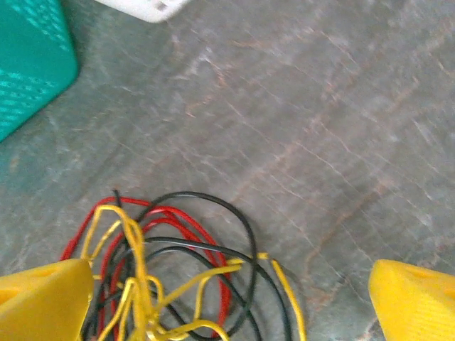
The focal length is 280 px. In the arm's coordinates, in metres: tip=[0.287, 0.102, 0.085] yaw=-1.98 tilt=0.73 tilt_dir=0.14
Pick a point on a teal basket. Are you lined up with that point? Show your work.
Teal basket: at (38, 65)
Where the gripper would land, going straight down: (283, 247)
Gap right in the image ≈ -0.164 m
Gap up in the image ≈ 0.125 m
Image right, in the arm's axes = (cos(yaw), sin(yaw)) = (cos(-1.98), sin(-1.98)) = (-0.398, -0.917)
Image up, in the arm's axes = (-sin(yaw), cos(yaw)) = (0.917, -0.398)
Move = gap right * image right + gap up * image up = -0.164 * (-0.398, -0.917) + 0.125 * (0.917, -0.398) = (0.180, 0.101) m
Target = tip + move = (0.287, 0.102) + (0.180, 0.101) = (0.467, 0.203) m
Length of the move = sqrt(0.180^2 + 0.101^2) = 0.206 m
Lined up (within 0.02 m)? 0.206 >= 0.02, so no
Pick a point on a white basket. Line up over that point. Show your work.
White basket: at (152, 14)
Where the gripper would land, going straight down: (283, 247)
Gap right in the image ≈ -0.081 m
Gap up in the image ≈ 0.154 m
Image right, in the arm's axes = (cos(yaw), sin(yaw)) = (cos(-1.98), sin(-1.98)) = (-0.398, -0.917)
Image up, in the arm's axes = (-sin(yaw), cos(yaw)) = (0.917, -0.398)
Move = gap right * image right + gap up * image up = -0.081 * (-0.398, -0.917) + 0.154 * (0.917, -0.398) = (0.173, 0.013) m
Target = tip + move = (0.287, 0.102) + (0.173, 0.013) = (0.460, 0.115) m
Length of the move = sqrt(0.173^2 + 0.013^2) = 0.173 m
Lined up before moving (within 0.02 m)? 0.173 >= 0.02, so no
